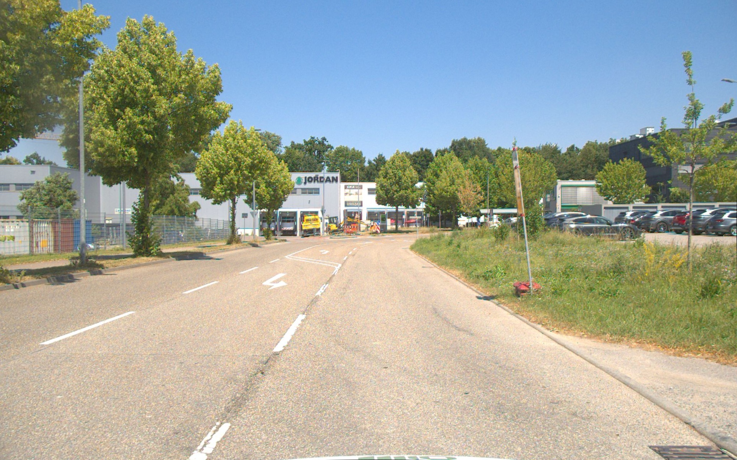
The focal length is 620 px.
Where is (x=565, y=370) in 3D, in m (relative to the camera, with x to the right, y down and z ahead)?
(2.03, 1.47, 6.60)

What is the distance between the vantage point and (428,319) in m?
10.3

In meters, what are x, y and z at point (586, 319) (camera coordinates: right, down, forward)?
(3.18, 1.34, 9.30)

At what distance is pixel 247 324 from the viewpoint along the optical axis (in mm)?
9533

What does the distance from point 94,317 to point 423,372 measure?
617 cm

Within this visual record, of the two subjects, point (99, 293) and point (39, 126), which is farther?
point (39, 126)

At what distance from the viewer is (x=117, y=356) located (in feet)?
23.6

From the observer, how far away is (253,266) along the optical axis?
23235 mm

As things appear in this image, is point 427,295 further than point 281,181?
No

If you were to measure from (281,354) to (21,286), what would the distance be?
937cm

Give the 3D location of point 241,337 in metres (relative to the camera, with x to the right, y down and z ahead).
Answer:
(-1.81, 1.45, 8.44)

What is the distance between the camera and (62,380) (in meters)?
6.03

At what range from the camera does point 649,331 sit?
815cm

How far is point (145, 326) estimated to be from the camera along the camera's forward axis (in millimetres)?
9164

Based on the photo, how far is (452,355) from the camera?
7.39 m

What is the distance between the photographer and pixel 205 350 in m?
7.58

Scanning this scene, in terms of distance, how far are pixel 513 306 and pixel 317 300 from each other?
155 inches

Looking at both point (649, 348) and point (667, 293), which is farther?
point (667, 293)

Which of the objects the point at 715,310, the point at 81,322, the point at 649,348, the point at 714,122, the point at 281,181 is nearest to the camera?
the point at 649,348

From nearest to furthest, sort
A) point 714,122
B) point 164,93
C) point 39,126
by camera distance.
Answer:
1. point 714,122
2. point 39,126
3. point 164,93

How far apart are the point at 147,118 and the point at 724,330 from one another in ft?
64.6

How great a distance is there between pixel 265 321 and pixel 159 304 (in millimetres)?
3054

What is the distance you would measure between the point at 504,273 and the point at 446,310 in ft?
19.9
